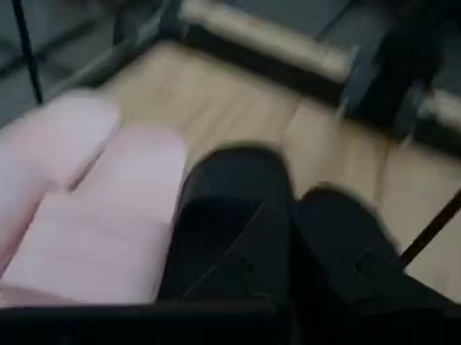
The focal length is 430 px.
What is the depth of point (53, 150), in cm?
36.5
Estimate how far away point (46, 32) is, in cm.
229.4
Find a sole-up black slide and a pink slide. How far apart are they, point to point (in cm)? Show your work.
Sole-up black slide: pixel (242, 269), depth ~ 6.8 cm
Pink slide: pixel (88, 260), depth ~ 27.9 cm
Difference across the image ~ 11.7 cm
Depth difference = 27.9 - 6.8 = 21.1 cm
Distance = sqrt(difference across the image**2 + depth difference**2) = sqrt(11.7**2 + 21.1**2) = 24.1 cm
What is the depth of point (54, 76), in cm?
203.8
